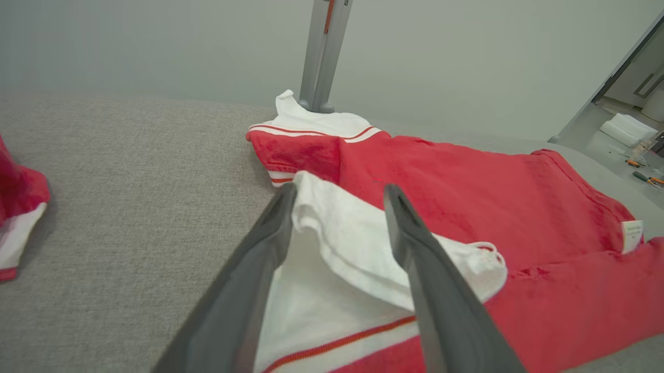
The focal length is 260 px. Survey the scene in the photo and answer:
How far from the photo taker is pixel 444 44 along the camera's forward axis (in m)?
0.61

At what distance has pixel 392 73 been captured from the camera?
0.63 m

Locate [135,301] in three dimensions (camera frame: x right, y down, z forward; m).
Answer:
(-0.103, 0.065, 0.129)

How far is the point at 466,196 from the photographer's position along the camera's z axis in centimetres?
24.7

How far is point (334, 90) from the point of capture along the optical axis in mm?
639

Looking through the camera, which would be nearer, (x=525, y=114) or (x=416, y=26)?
(x=416, y=26)

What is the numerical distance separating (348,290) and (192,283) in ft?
0.29

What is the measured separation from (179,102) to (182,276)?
0.23 metres

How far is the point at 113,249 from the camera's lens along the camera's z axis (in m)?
0.14

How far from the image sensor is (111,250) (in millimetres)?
144

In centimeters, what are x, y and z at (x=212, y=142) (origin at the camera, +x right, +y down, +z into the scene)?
(-11.2, -3.5, 23.8)

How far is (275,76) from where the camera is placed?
0.58 metres

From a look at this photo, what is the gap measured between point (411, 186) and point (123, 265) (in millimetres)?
221

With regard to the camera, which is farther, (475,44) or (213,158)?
(475,44)

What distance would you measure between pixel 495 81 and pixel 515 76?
2.52 inches

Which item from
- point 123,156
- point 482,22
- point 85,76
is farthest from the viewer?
point 482,22

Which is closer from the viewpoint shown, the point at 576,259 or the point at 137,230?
the point at 137,230

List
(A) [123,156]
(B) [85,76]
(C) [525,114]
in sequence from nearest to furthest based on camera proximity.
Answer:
(A) [123,156] → (B) [85,76] → (C) [525,114]

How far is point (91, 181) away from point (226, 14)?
1.464ft

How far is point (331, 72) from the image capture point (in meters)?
0.60

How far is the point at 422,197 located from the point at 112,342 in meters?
0.23

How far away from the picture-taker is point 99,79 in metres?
0.50

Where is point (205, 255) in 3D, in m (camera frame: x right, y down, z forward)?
(-0.078, 0.047, 0.156)
